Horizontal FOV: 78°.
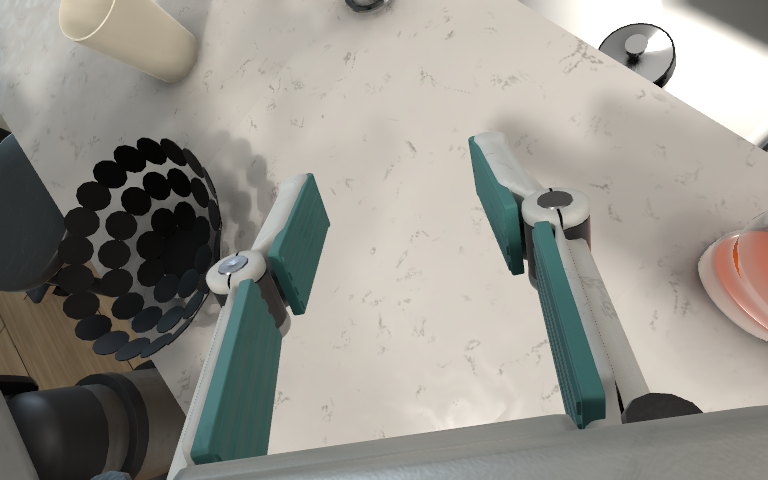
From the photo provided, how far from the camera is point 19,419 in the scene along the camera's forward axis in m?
0.472

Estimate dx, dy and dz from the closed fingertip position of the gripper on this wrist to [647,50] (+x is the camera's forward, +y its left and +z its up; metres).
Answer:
(0.353, -0.288, 0.197)

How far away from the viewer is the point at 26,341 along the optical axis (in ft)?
6.465

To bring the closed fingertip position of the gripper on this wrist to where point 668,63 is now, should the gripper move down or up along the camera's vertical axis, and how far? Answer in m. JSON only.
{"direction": "up", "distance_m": 0.180}

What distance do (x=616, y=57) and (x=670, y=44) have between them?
0.178ft

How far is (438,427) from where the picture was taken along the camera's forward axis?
355 mm

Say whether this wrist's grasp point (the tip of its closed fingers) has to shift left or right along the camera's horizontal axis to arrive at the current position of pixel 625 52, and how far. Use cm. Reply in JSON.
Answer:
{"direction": "right", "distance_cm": 26.8}

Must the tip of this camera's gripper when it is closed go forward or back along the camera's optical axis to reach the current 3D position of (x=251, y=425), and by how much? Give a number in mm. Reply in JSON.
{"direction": "back", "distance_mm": 70}

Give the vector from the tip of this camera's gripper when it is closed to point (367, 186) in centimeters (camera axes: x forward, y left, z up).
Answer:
(23.6, 1.9, 3.3)

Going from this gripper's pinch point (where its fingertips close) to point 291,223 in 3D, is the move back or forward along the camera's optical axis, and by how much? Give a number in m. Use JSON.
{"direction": "back", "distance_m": 0.020}

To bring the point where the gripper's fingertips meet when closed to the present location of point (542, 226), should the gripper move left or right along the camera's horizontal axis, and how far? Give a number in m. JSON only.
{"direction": "right", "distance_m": 0.034}

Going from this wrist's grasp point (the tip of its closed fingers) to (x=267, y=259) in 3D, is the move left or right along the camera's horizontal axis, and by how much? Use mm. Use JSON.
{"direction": "left", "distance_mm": 40}

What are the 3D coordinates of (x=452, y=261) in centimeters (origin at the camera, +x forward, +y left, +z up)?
(36.9, -5.4, -1.7)

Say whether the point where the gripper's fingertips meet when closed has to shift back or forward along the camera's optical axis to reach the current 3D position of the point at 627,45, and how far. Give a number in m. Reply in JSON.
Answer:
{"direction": "forward", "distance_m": 0.339}

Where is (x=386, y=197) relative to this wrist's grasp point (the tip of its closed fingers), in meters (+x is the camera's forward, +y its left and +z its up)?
(0.228, 0.002, 0.023)

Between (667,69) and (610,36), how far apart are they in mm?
74

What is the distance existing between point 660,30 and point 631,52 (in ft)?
0.178

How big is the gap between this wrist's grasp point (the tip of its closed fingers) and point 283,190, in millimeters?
42

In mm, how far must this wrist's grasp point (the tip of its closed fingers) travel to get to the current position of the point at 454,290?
207

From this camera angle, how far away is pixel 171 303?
0.476m
